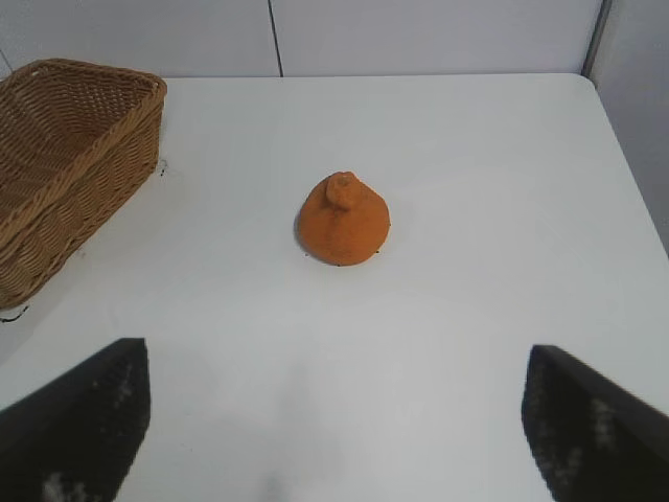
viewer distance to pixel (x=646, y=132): 0.600 m
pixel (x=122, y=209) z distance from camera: 0.530 m
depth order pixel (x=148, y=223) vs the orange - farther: Pixel (x=148, y=223)
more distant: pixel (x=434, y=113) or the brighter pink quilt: Not in this picture
